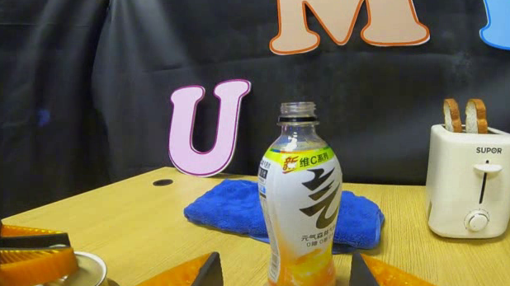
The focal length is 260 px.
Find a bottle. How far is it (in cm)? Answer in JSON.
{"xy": [299, 175], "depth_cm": 16.5}
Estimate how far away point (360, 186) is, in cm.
59.2
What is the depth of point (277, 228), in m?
0.181
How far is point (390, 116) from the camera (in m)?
0.551
